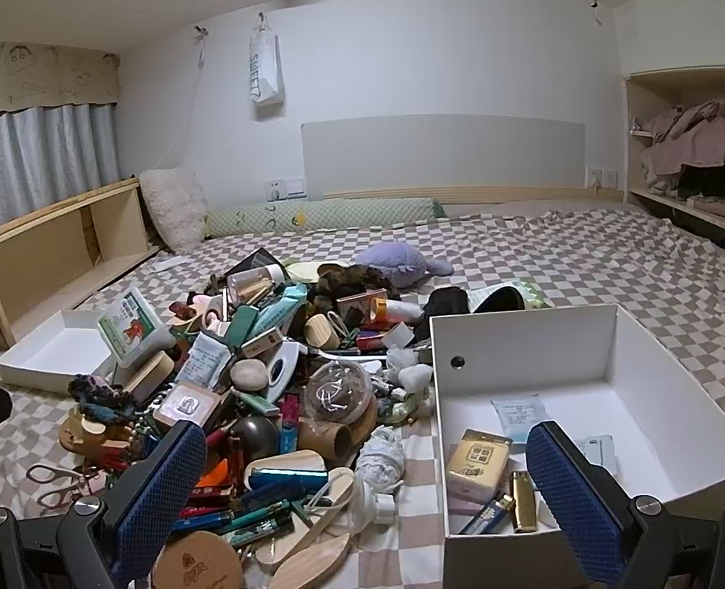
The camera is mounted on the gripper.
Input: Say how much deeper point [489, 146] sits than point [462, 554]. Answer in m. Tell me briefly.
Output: by 1.17 m
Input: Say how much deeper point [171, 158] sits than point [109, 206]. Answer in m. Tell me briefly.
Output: by 0.27 m
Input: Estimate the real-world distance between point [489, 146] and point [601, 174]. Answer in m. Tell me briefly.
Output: Looks like 0.53 m.
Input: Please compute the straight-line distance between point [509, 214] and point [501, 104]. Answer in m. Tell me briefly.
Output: approx 0.46 m
